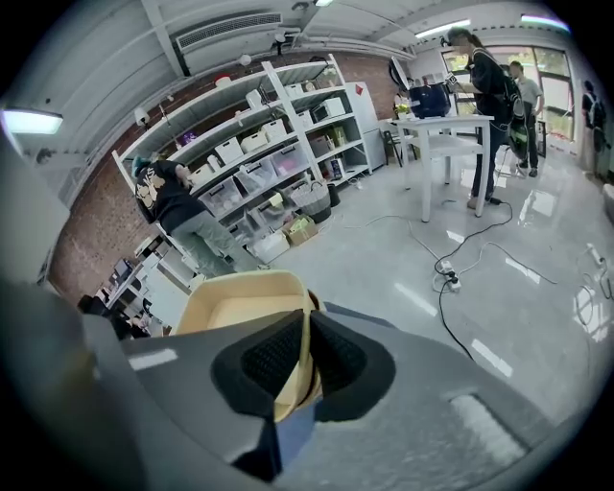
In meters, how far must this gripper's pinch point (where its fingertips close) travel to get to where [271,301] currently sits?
0.06

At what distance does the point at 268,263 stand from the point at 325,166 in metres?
1.67

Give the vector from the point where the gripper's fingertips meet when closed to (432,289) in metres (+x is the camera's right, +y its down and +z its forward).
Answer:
(0.700, 0.214, 0.534)

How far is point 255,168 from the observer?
4.439ft

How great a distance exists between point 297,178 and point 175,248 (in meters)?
2.10

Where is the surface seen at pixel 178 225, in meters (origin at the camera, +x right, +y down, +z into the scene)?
(-0.902, -0.107, 0.825)

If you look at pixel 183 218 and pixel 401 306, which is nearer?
pixel 401 306

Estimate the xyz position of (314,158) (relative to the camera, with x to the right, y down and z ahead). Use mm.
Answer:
(86, -1036, 1684)

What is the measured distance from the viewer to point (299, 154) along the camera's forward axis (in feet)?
5.16

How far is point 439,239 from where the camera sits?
0.83 m

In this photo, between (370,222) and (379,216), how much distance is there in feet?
0.43

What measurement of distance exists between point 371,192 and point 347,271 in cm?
124.4

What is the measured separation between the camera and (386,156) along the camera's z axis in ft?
7.30

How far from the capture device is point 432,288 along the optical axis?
0.65 meters

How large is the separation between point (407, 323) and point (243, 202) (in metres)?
1.75

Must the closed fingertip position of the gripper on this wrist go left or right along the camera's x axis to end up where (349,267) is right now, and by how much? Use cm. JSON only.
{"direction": "right", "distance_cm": 31.6}

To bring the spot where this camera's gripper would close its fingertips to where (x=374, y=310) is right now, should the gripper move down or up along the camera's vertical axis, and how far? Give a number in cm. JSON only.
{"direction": "down", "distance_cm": 33.1}

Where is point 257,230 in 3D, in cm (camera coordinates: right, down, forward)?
(-59.6, -12.6, 168.7)

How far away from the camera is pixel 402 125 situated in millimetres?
873

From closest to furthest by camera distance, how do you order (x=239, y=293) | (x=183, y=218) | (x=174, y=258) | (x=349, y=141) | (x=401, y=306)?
(x=239, y=293) < (x=401, y=306) < (x=183, y=218) < (x=174, y=258) < (x=349, y=141)

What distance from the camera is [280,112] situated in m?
1.56

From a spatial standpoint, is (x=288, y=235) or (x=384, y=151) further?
(x=384, y=151)

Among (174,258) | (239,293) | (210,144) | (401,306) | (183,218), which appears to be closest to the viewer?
(239,293)

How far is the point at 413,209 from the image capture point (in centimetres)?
118.9

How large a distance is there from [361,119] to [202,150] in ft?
7.41

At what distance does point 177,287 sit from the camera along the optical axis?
0.81 meters

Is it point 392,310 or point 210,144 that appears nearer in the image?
point 392,310
